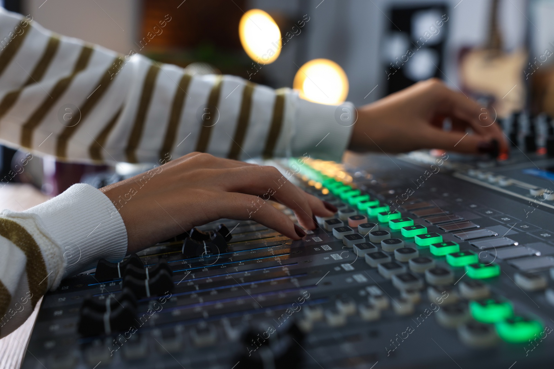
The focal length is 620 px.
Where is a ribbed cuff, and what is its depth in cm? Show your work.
Position in the image: (83, 227)
Endpoints: (47, 201), (122, 258)
Size in the image = √((122 - 47)² + (258 - 201)²) = 94 px
True size ≈ 7.0 cm
Depth = focal length × true size / size in the image = 620 × 7.0 / 94 = 46.2 cm
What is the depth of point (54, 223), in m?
0.45
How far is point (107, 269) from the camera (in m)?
0.44
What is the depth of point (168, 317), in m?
0.39
